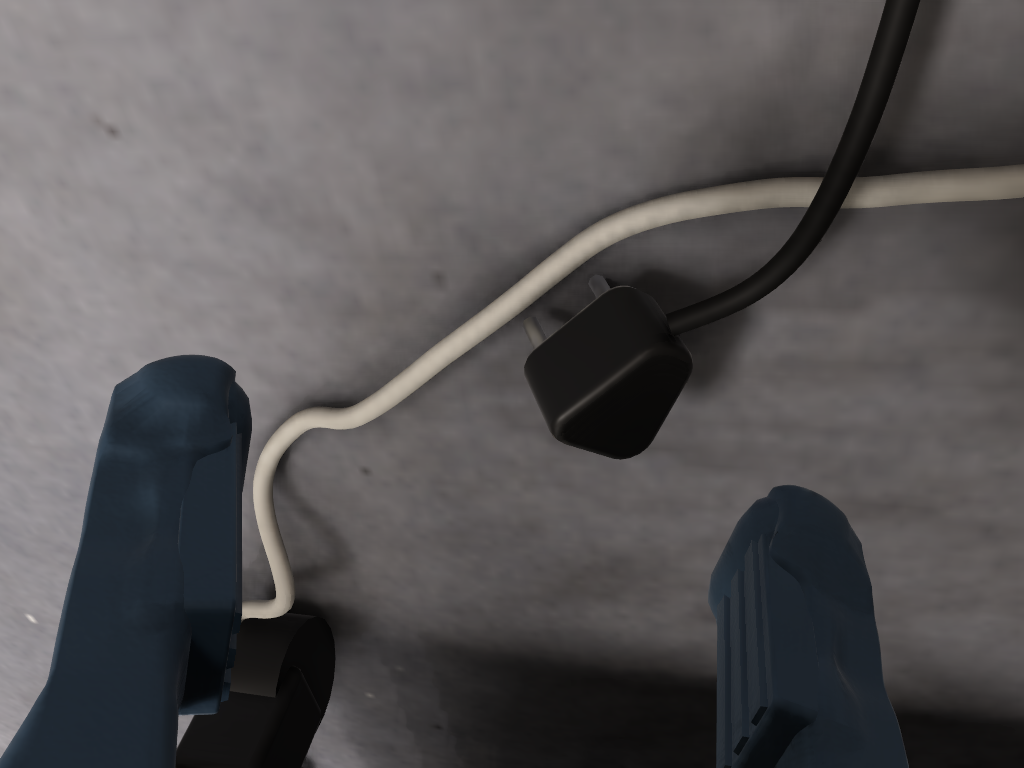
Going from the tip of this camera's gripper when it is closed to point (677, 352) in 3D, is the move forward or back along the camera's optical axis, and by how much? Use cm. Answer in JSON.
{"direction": "forward", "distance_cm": 9.2}

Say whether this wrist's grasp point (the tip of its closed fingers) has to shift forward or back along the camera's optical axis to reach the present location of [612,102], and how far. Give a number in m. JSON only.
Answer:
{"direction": "forward", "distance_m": 0.091}

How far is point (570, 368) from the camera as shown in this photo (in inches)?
8.77

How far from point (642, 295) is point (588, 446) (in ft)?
0.14

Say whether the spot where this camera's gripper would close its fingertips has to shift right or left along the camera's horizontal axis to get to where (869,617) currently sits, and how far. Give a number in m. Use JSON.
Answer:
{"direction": "right", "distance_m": 0.046}

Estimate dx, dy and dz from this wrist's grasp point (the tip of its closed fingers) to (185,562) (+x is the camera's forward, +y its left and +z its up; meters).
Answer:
(-0.038, 0.029, -0.003)

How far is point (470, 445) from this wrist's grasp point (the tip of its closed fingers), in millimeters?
181

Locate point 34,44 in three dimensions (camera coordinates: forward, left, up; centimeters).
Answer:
(23.7, 12.9, 9.2)

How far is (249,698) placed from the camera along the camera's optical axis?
1.167 ft

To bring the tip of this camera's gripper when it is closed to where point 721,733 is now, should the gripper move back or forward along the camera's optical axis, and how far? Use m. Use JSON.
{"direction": "back", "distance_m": 0.021}

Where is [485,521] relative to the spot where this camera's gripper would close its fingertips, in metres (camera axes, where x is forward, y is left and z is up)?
(0.205, 0.008, -0.037)

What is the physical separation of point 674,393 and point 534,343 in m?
0.04

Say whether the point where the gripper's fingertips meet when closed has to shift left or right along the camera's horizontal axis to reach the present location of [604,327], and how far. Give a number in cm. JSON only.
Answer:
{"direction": "right", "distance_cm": 2.6}

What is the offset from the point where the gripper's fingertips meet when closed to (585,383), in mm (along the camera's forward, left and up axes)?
(95, -21, 15)

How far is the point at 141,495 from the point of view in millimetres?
91

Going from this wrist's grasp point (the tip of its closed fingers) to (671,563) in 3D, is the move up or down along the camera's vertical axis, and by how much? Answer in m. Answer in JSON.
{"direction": "down", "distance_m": 0.051}

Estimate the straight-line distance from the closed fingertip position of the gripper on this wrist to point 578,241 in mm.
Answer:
123

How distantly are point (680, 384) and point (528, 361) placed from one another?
4.1 centimetres

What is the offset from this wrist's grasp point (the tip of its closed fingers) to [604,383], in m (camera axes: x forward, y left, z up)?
(0.092, -0.025, 0.015)

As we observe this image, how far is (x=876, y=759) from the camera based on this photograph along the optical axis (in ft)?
0.29
